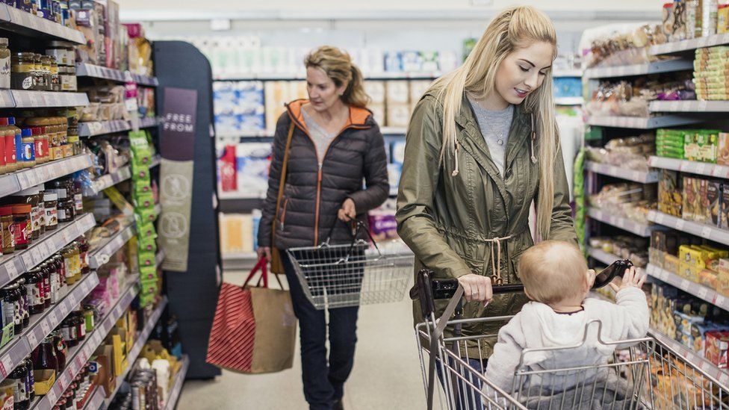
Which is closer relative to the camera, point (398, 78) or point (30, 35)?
point (30, 35)

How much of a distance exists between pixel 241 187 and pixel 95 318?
4.45 meters

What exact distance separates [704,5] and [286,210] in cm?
212

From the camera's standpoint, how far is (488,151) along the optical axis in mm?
2158

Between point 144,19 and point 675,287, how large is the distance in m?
5.71

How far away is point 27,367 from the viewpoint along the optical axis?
2.24m

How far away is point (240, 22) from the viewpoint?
7.90 m

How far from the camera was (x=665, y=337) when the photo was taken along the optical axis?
3.91 meters

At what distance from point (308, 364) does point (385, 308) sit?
2.55m

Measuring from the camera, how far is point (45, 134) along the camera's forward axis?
2.46 metres

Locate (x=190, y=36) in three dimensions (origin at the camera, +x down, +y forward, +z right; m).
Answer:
(-1.69, 7.57, -1.76)

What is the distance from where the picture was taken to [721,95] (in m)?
3.29

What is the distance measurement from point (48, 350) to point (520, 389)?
1540mm

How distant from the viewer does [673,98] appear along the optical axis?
150 inches

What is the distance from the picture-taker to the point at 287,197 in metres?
3.45

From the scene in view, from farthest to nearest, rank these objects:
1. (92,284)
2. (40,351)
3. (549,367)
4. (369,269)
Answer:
(369,269), (92,284), (40,351), (549,367)

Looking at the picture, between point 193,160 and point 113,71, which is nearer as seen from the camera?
point 113,71

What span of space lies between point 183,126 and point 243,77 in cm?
319

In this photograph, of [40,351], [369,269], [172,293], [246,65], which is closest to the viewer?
[40,351]

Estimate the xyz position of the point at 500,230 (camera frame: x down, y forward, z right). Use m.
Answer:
(0.07, 2.20, 0.40)

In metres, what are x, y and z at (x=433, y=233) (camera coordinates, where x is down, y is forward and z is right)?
(0.08, 2.07, 0.19)

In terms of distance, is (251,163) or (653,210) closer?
(653,210)

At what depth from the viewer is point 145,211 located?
380cm
